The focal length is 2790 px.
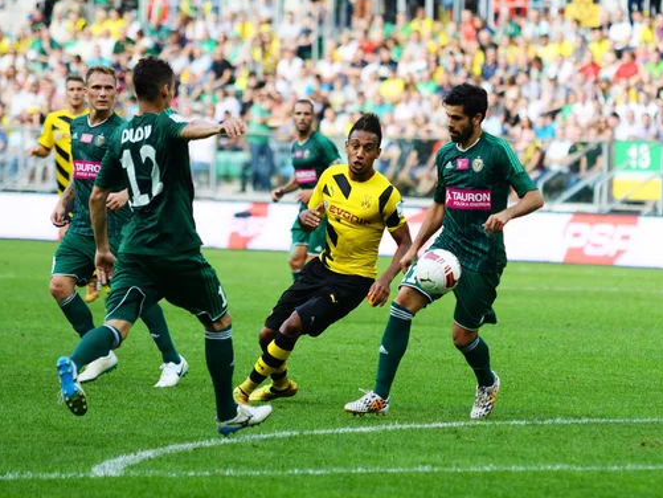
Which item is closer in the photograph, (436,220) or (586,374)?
(436,220)

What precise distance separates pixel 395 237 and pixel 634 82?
3357 centimetres

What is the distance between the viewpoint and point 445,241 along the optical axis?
18.2 meters

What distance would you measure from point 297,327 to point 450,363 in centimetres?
482

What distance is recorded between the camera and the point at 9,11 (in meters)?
70.8

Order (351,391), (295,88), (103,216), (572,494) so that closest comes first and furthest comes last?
(572,494) → (103,216) → (351,391) → (295,88)

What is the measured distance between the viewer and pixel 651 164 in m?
45.2

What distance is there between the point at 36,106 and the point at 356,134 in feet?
139

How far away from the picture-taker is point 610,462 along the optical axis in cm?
1453

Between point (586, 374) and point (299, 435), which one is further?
point (586, 374)

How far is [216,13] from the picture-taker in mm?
64977

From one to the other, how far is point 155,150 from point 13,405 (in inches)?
135

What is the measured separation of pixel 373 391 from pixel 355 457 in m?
3.07

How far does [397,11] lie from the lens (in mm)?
61851

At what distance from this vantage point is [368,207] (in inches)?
747

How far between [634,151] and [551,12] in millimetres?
12437

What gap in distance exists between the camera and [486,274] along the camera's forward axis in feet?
58.8

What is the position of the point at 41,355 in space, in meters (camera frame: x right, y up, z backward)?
(-2.41, -0.89, -23.20)

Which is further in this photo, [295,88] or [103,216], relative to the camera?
[295,88]

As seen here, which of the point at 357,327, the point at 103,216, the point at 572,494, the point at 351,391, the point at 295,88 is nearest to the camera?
the point at 572,494

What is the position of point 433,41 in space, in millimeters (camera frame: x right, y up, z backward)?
(2115, 4299, -58013)

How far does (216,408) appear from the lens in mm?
17074

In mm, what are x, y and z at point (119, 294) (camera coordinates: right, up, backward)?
(-1162, -251, -15328)
